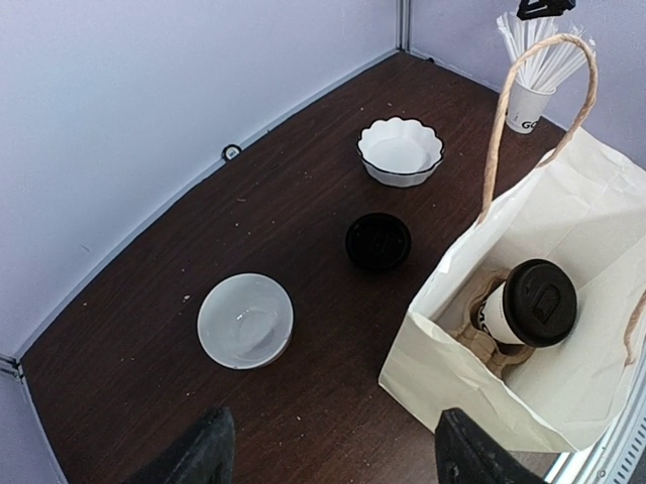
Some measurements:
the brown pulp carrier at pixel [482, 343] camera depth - 34.9 centimetres
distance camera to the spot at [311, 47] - 60.9 centimetres
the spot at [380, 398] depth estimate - 37.6 centimetres
